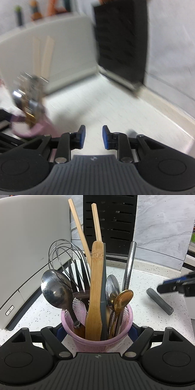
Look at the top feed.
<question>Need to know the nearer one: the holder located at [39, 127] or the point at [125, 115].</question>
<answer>It looks like the holder located at [39, 127] is nearer.</answer>
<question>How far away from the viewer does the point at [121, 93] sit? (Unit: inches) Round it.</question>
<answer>Somewhere near 15 inches.</answer>
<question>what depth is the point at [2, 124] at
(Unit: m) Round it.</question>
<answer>Its depth is about 0.17 meters.</answer>
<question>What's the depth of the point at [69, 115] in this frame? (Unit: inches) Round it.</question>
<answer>I'd estimate 13 inches.</answer>
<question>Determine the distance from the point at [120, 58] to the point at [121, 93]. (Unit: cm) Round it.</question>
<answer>Roughly 13 centimeters in a straight line.</answer>
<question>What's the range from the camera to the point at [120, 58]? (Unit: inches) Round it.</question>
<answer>It's about 11 inches away.</answer>
